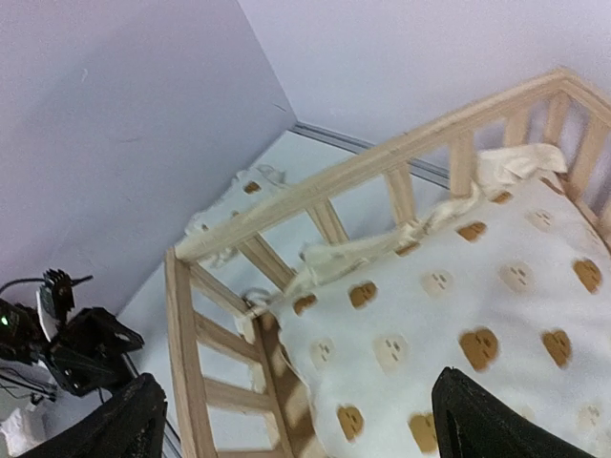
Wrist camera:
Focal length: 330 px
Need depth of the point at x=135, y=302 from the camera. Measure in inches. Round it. 29 inches
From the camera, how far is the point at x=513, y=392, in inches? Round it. 9 inches
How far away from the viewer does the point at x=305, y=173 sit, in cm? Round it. 77 centimetres
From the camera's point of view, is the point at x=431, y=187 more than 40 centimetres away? Yes
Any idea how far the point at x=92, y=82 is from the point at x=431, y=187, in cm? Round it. 70 centimetres
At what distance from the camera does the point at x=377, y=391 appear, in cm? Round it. 27 centimetres
